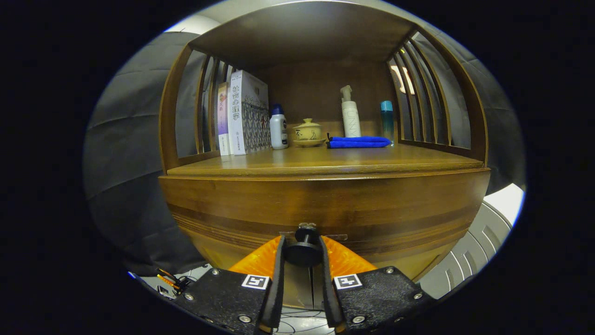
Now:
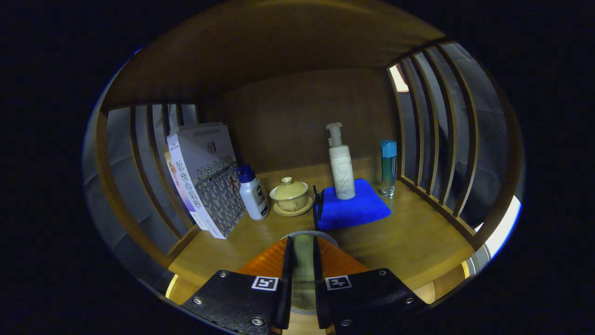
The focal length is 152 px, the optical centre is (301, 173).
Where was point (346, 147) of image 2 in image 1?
[354, 102]
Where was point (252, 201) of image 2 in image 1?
[278, 128]
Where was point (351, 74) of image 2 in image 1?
[361, 65]
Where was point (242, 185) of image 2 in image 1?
[273, 116]
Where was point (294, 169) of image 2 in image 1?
hidden
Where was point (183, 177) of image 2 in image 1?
[235, 95]
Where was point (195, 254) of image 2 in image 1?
[210, 160]
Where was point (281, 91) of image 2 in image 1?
[311, 70]
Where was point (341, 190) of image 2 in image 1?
[349, 132]
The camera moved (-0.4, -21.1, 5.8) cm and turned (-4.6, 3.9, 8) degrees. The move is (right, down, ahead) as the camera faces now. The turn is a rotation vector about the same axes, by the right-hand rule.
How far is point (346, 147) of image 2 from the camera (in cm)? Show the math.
In image 1: (354, 102)
Lens distortion: too large to triangulate
Estimated depth ≈ 29.4 cm
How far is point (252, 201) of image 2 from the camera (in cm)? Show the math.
In image 1: (278, 128)
Lens distortion: too large to triangulate
Estimated depth ≈ 28.9 cm
